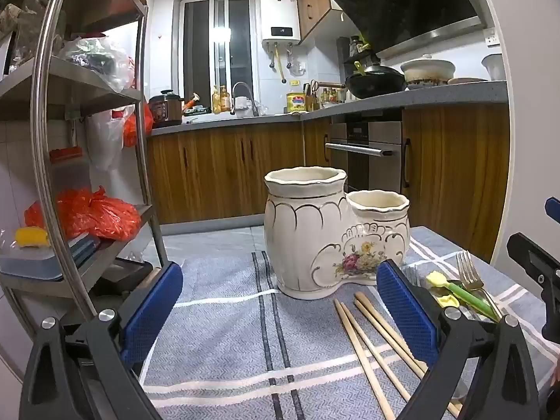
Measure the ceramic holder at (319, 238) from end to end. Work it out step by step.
True span ≈ 13.3 cm
Edges: (335, 168), (338, 288)
Span in pixels = √((338 − 335)² + (288 − 168)²) = 120 px
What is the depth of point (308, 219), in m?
0.214
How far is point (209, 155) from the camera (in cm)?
157.4
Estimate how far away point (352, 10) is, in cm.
114.9
